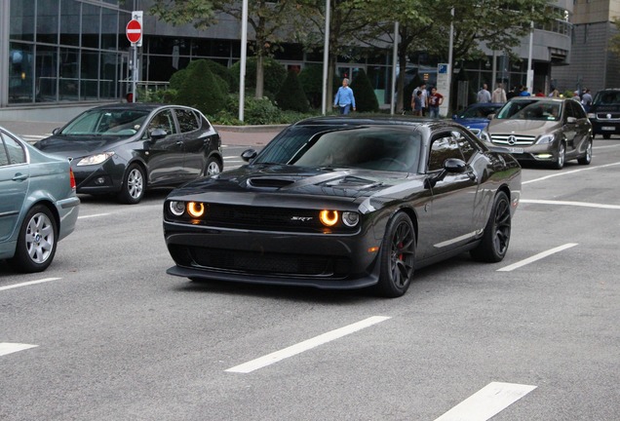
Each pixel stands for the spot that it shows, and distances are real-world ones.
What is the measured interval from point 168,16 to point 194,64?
2685mm

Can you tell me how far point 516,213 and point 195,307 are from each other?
9.11 meters

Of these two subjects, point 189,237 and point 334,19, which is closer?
point 189,237

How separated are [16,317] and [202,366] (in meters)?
2.12

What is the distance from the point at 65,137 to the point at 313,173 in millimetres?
8561

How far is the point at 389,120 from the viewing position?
1052 cm

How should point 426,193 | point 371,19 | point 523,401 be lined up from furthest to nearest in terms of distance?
point 371,19 → point 426,193 → point 523,401

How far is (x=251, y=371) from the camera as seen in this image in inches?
260

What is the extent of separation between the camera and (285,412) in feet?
18.8

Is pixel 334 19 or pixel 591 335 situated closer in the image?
pixel 591 335

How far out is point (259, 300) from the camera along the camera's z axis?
9.01m

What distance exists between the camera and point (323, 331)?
25.8 ft

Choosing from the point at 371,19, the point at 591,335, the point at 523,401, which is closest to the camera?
the point at 523,401

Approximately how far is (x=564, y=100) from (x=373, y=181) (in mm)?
19766

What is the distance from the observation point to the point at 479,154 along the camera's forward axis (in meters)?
11.5

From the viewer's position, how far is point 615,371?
6863mm

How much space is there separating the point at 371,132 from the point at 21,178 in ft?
10.2

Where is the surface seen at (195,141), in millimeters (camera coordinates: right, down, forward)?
(-1821, -1092, 18438)

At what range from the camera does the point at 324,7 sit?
48375mm

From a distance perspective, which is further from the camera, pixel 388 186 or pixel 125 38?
pixel 125 38

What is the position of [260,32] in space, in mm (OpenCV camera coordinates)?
(-1807, -6529, 42562)

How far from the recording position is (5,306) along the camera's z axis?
866 cm

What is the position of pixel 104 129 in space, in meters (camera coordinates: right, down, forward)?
(-3.08, -1.22, 17.42)
